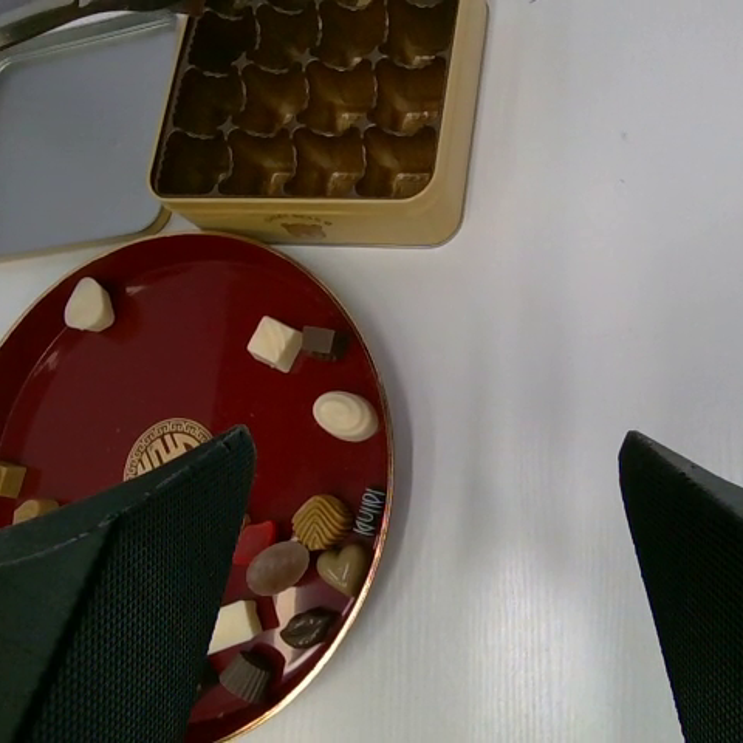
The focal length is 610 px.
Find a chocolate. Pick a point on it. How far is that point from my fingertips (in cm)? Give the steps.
Where the fingertips would meet: pixel (433, 444), depth ≈ 14.9 cm
Chocolate: pixel (307, 630), depth ≈ 32.1 cm
Forward = object depth - fingertip depth = 32.1 - 14.9 = 17.2 cm
Right of the fingertips ≈ -7.1 cm
Down from the fingertips ≈ 12.0 cm
Distance = sqrt(forward^2 + right^2 + down^2) = sqrt(17.2^2 + (-7.1)^2 + 12.0^2) = 22.1 cm
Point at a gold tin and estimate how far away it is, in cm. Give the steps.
Location: (316, 124)
Opposite edges: (164, 116), (472, 123)
Apparent span = sqrt((472 - 164)^2 + (123 - 116)^2) = 308 px
Actual span ≈ 18.7 cm
Distance = focal length * actual span / apparent span = 610 * 18.7 / 308 = 37.0 cm
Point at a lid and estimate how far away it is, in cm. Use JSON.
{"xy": [65, 107], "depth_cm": 46.6}
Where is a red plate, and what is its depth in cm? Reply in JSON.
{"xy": [62, 403], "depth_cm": 40.3}
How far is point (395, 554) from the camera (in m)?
0.333
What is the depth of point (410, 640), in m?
0.321
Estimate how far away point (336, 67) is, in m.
0.362
